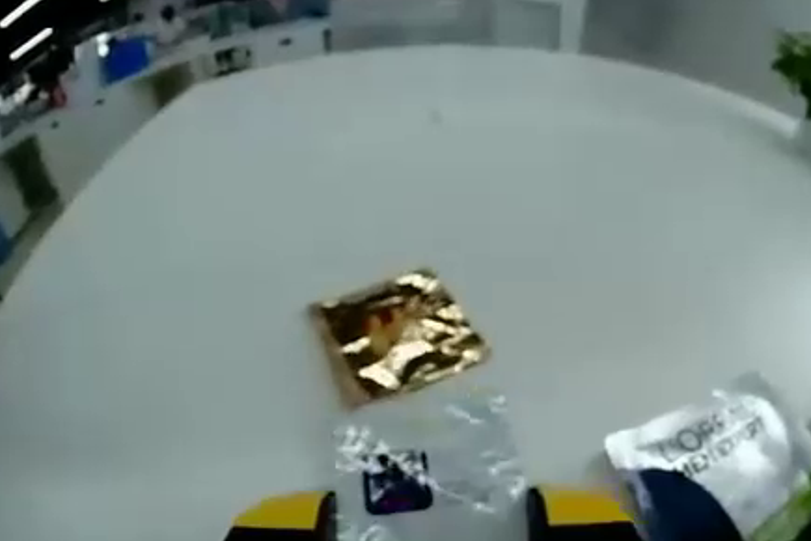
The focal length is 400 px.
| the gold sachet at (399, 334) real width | 2.4 in |
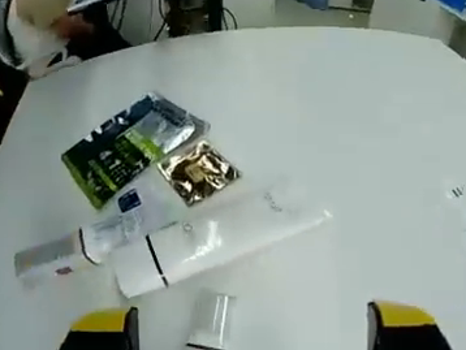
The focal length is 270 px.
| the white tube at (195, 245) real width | 1.9 in |
